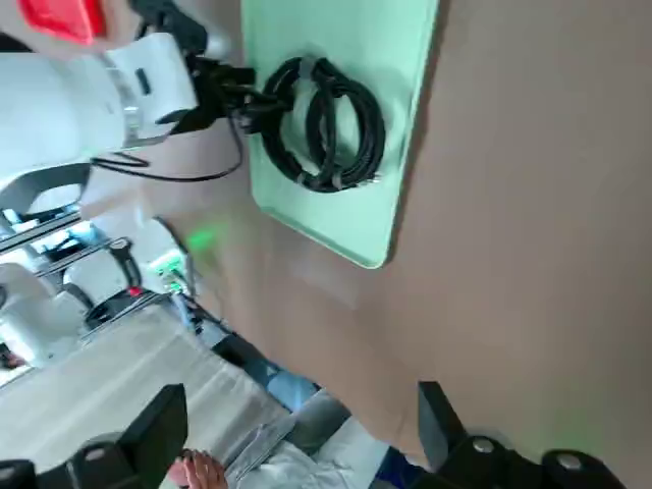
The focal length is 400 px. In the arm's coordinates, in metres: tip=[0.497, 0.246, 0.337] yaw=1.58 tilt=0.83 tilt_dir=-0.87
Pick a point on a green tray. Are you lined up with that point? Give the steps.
Green tray: pixel (377, 40)
Where the gripper would land if lowered straight down: (548, 145)
Gap right in the image: about -0.194 m
Gap up in the image: about 0.074 m
Image right, in the arm's axes = (cos(yaw), sin(yaw)) = (cos(1.58), sin(1.58)) = (-0.009, 1.000)
Image up, in the arm's axes = (-sin(yaw), cos(yaw)) = (-1.000, -0.009)
Move = gap right * image right + gap up * image up = -0.194 * (-0.009, 1.000) + 0.074 * (-1.000, -0.009) = (-0.072, -0.195) m
New position = tip + move = (0.497, 0.246) + (-0.072, -0.195) = (0.425, 0.051) m
Distance to move = sqrt((-0.072)^2 + (-0.195)^2) = 0.208 m
Lined up (within 0.02 m)? 0.208 >= 0.02, so no
